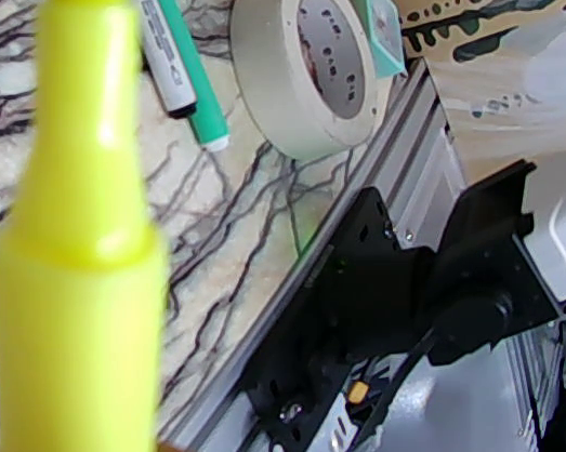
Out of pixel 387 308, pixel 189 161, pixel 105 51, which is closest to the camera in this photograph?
pixel 105 51

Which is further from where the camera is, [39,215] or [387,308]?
[387,308]

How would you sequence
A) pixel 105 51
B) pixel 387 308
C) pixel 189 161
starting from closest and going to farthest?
pixel 105 51
pixel 189 161
pixel 387 308

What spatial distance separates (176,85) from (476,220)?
173 mm

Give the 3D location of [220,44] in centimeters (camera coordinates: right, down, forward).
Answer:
(-3.4, -10.0, 39.1)

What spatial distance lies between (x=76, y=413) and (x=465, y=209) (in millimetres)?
356

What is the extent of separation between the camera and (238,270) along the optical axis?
1.234 feet

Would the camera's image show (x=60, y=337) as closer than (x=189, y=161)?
Yes

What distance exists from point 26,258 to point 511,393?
0.826 metres

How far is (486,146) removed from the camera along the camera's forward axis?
27.70 inches

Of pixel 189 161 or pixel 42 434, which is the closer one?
pixel 42 434

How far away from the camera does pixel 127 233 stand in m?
0.053

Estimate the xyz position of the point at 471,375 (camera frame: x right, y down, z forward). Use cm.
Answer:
(19.0, 14.7, 66.9)

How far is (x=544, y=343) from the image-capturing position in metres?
0.970

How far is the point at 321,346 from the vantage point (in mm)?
414

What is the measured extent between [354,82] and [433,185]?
0.209 meters

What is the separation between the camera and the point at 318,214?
1.494 ft

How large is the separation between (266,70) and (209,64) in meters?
0.033

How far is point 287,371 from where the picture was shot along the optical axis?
1.276ft

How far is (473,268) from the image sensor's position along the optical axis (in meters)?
0.367

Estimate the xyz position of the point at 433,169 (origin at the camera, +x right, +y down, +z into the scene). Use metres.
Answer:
(0.138, -0.047, 0.643)

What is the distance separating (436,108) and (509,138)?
0.280 feet

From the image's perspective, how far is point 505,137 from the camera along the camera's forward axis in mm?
692
